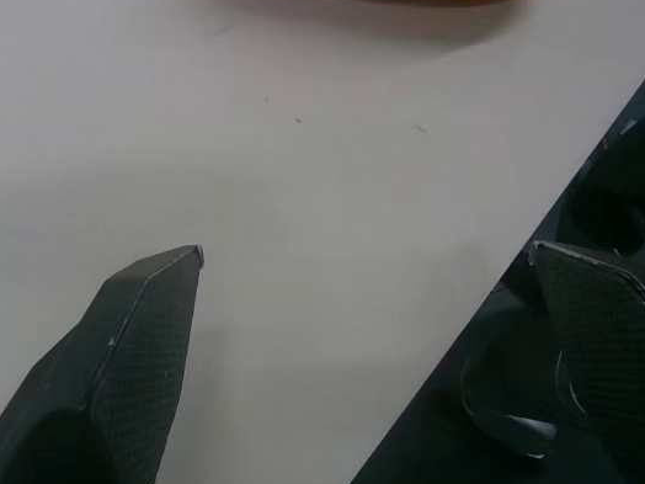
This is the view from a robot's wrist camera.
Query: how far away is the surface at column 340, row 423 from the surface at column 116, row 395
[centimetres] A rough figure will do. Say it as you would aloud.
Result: six centimetres
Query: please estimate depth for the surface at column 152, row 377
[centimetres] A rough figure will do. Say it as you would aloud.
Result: seven centimetres
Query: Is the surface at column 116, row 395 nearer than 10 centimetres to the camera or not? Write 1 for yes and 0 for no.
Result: 1
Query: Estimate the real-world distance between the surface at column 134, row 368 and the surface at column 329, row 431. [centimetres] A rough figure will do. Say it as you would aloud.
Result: six centimetres
